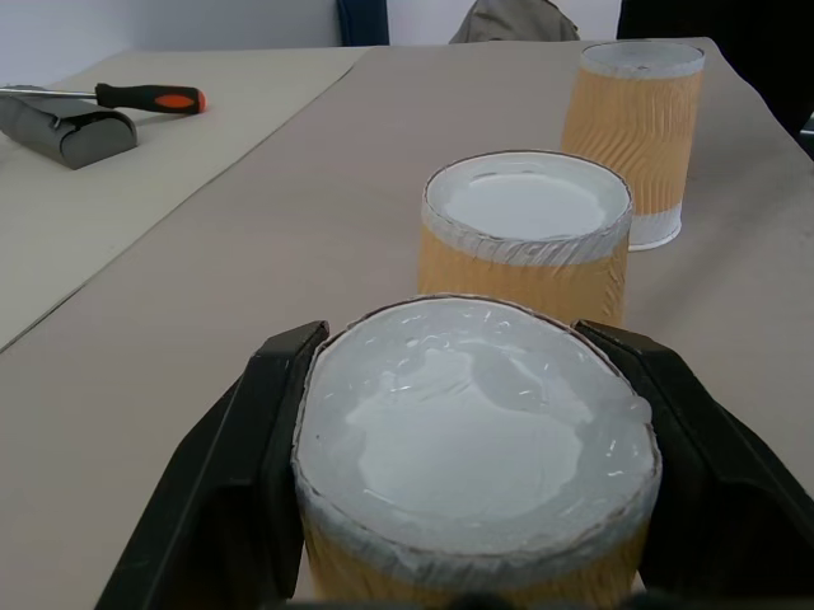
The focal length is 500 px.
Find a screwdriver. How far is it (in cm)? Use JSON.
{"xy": [157, 98], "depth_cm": 45.7}
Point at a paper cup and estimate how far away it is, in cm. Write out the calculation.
Position in the image: (634, 98)
Opposite edges: (564, 133), (690, 151)
Size in the image = √((690 - 564)² + (151 - 133)²) = 127 px
Actual size ≈ 5.7 cm
Depth = focal length · actual size / size in the image = 500 · 5.7 / 127 = 22.4 cm
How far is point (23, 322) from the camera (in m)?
0.239
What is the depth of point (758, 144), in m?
0.330
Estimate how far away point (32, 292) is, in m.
0.258
